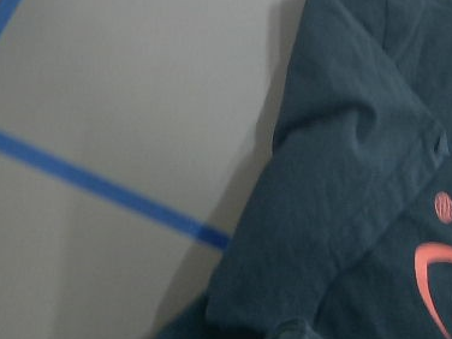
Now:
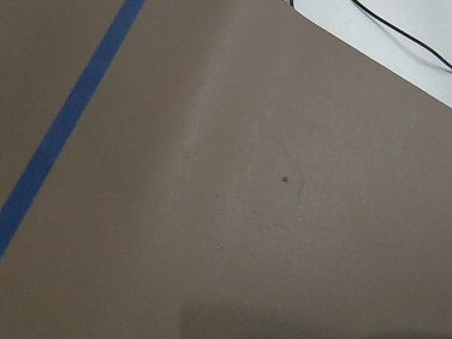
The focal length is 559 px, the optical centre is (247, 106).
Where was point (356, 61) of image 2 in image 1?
out of view
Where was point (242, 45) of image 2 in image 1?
out of view
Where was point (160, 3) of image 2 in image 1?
out of view
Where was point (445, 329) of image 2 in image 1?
out of view
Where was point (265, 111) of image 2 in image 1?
out of view
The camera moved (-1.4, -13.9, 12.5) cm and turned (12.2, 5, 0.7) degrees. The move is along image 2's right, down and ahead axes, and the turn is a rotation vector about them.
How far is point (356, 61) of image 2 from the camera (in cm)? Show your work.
Same point in image 1: out of view, so can't triangulate
Depth ≈ 38.2 cm
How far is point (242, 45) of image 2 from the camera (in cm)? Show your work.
Same point in image 1: out of view, so can't triangulate
Depth ≈ 34.2 cm
